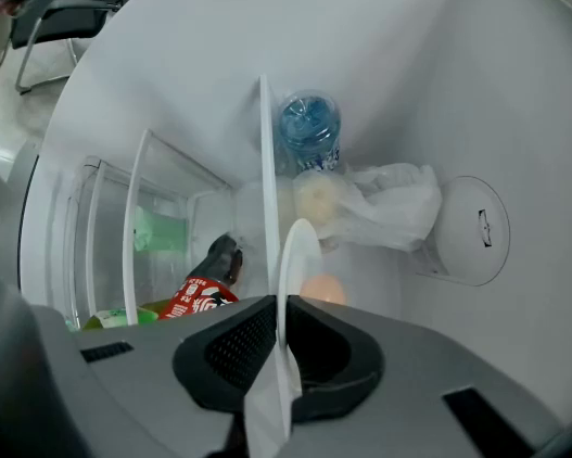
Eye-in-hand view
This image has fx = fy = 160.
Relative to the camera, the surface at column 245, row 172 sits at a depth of 37.2 cm.
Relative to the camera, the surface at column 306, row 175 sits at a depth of 24.2 cm.
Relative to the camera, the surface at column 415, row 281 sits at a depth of 25.6 cm.
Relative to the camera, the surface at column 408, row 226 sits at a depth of 16.7 cm.
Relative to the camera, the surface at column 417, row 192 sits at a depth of 15.8 cm.
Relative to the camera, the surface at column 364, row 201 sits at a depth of 19.8 cm.
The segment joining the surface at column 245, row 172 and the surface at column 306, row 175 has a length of 19.0 cm.
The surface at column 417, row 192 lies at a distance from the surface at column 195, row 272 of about 31.8 cm.
